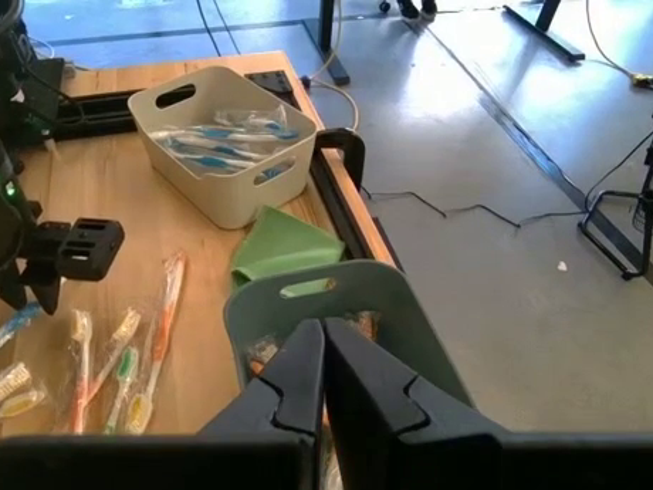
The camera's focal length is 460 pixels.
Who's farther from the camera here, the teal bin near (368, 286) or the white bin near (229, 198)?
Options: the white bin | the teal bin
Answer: the white bin
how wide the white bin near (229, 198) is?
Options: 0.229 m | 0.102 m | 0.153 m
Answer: 0.153 m
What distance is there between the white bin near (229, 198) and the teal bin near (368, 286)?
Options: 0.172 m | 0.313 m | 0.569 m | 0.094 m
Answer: 0.172 m
